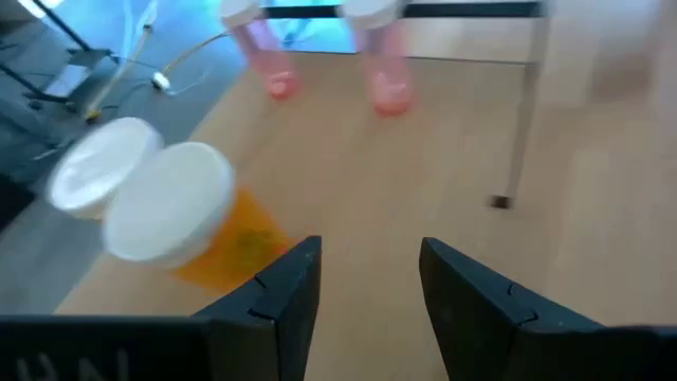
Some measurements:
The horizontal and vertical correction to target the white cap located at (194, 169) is six centimetres to the left and two centimetres up.
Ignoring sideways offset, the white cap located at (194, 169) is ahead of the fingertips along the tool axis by two centimetres.
